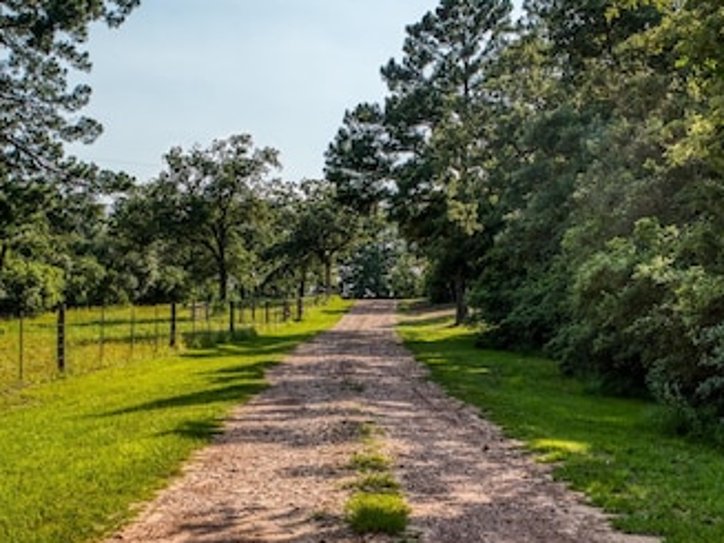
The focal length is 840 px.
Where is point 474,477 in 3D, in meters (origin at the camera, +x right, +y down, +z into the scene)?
(1.20, 2.18, 8.75)

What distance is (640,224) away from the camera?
17.0 meters

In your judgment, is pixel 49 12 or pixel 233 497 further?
pixel 49 12

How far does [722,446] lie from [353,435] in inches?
192

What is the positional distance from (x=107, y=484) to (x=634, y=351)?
1101cm

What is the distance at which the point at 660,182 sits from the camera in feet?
62.7

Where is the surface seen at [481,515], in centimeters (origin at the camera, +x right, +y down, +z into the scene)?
(105, 213, 720)

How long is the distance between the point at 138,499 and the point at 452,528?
2.97 m

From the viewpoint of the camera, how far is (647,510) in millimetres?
7258

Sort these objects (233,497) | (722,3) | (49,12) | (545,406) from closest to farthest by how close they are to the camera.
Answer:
(233,497), (722,3), (545,406), (49,12)

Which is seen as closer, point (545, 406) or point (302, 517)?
point (302, 517)

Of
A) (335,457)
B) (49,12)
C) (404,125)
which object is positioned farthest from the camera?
(404,125)

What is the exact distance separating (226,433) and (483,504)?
487cm

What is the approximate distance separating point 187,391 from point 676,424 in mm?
9132

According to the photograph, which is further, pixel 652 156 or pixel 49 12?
pixel 49 12

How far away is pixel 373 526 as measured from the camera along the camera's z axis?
258 inches

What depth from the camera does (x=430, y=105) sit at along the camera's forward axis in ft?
170

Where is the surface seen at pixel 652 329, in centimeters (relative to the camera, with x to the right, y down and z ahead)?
(465, 93, 1335)

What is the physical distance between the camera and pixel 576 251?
21.3m

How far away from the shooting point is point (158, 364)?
895 inches

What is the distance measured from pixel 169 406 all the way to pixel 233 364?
8440mm

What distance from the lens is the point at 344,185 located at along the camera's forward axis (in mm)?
53037

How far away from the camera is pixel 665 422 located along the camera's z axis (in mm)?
12252
